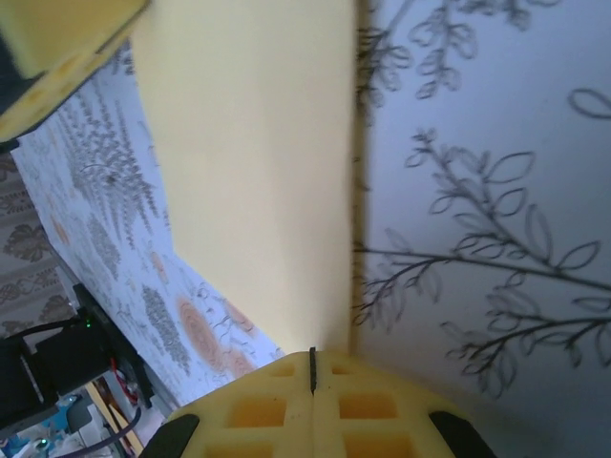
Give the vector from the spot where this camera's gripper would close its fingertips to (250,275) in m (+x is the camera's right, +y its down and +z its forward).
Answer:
(-0.019, -0.021, 0.024)

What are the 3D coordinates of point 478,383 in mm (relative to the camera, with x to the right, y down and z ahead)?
(31, 28, 68)

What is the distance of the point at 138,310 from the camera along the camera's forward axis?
10.55 inches

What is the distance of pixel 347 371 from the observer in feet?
0.259

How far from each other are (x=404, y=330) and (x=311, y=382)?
2.1 cm

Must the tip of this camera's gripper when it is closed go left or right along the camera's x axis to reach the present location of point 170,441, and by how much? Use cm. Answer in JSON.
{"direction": "left", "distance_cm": 2.2}

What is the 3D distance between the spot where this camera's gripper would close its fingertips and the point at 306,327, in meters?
0.013

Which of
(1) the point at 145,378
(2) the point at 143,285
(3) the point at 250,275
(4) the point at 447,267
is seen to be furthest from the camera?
(1) the point at 145,378

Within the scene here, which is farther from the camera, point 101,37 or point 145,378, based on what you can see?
point 145,378

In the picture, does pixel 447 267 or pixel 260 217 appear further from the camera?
pixel 260 217

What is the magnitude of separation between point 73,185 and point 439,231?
29.0 centimetres

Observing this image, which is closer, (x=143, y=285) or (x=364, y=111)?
(x=364, y=111)

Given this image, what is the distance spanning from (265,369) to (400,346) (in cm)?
2.9

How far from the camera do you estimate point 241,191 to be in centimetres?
10.3

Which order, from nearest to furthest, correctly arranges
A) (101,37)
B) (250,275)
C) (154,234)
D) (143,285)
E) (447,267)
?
1. (447,267)
2. (101,37)
3. (250,275)
4. (154,234)
5. (143,285)

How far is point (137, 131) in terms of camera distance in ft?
0.466

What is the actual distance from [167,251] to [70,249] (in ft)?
1.092

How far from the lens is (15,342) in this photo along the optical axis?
36.2cm

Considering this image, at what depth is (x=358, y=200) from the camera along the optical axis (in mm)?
73

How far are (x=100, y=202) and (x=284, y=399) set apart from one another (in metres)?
0.207

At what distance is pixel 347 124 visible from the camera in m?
0.067

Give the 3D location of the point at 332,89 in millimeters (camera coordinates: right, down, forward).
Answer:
(4, -25, 67)

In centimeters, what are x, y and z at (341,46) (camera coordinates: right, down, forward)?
(0.6, -3.1, 6.2)

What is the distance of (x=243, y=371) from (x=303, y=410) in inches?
3.89

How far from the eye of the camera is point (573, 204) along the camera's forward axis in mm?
46

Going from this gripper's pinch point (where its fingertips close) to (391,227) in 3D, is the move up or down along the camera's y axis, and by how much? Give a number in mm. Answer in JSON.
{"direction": "up", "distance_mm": 36}

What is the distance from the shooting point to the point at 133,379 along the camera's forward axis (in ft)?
1.183
